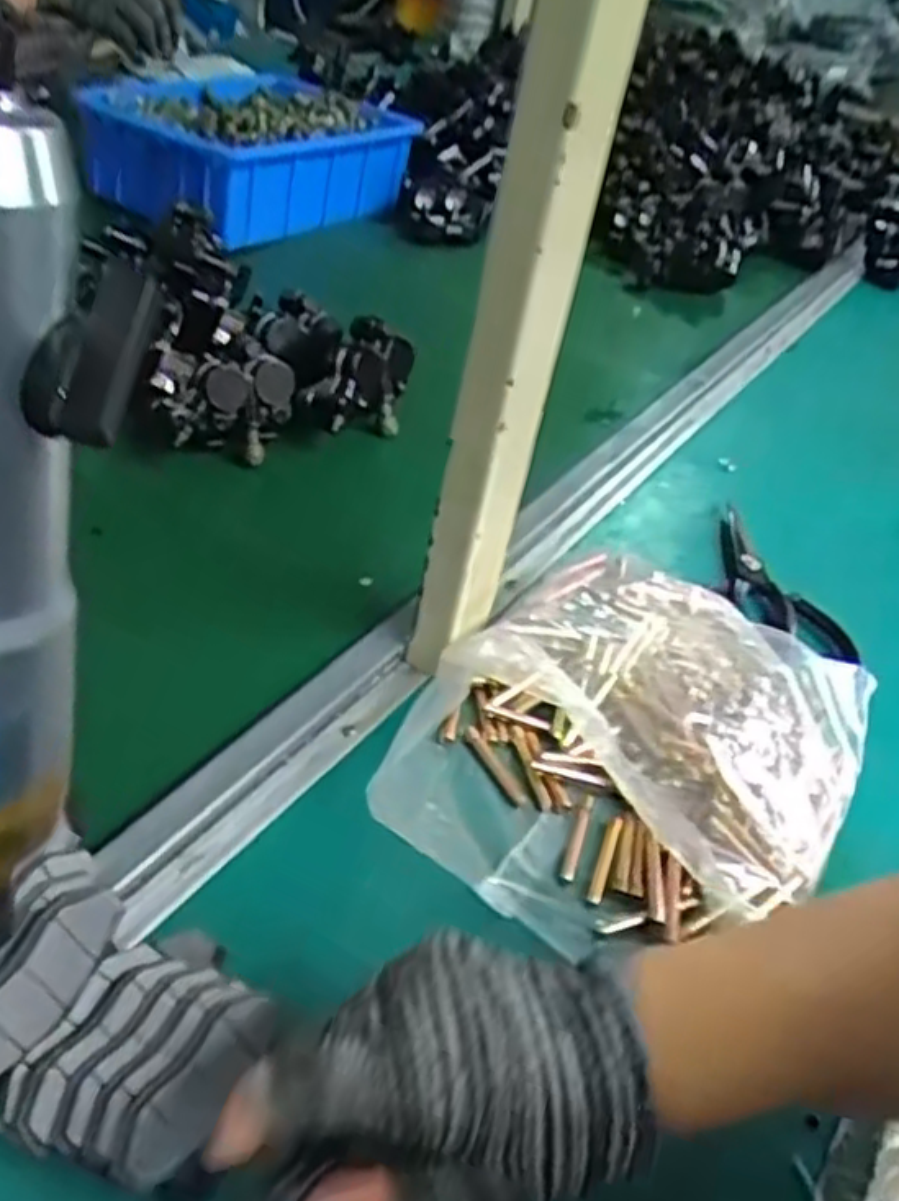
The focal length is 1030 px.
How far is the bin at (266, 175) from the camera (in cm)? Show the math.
Edges: (76, 140), (419, 127)
Physical span ≈ 33.0 cm
Span in the image = √((419 - 76)² + (140 - 127)²) = 343 px
Depth = focal length · physical span / span in the image = 1030 · 33.0 / 343 = 99.1 cm
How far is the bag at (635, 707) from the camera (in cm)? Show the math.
Edges: (428, 681), (821, 880)
Physical span ≈ 21.0 cm
Span in the image = √((821 - 428)² + (880 - 681)²) = 441 px
Depth = focal length · physical span / span in the image = 1030 · 21.0 / 441 = 49.0 cm
